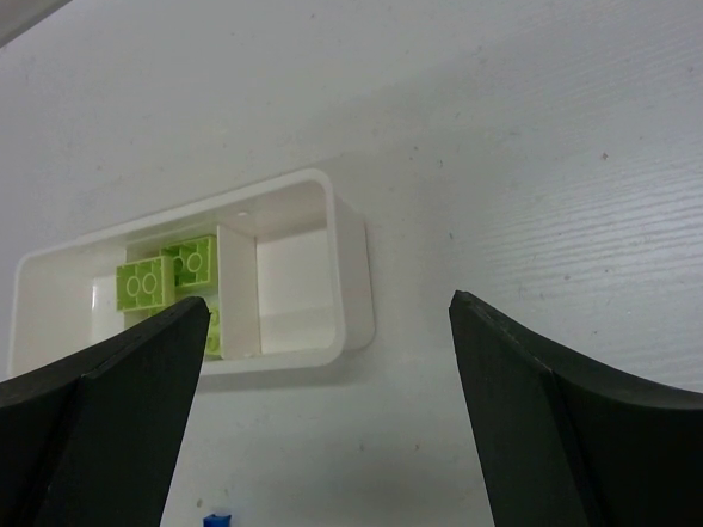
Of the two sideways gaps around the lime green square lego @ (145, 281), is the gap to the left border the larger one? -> no
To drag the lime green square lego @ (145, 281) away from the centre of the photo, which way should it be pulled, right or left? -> left
